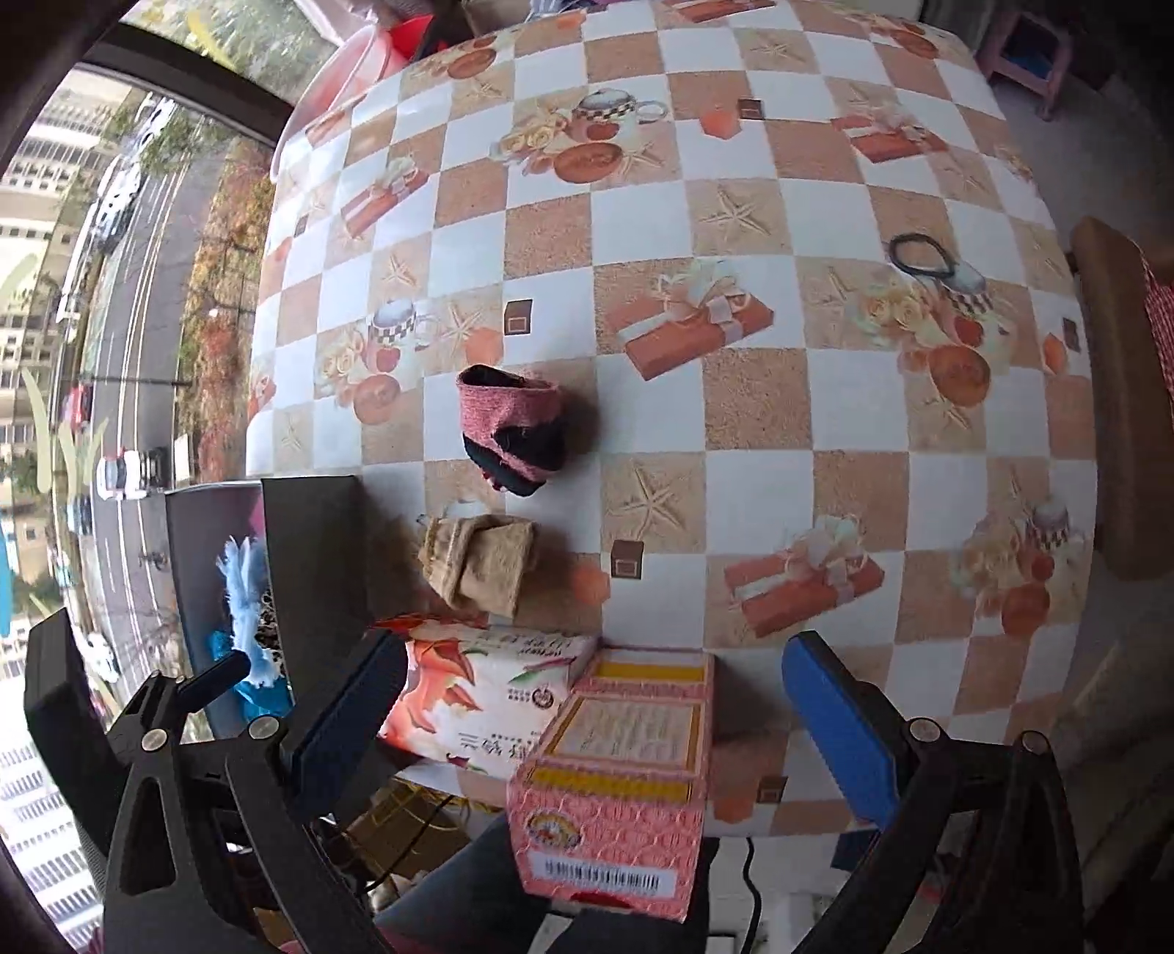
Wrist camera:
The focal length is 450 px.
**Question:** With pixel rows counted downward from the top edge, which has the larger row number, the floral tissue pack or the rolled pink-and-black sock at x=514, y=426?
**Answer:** the floral tissue pack

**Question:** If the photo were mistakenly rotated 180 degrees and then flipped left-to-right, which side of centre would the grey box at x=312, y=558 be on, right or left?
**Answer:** left

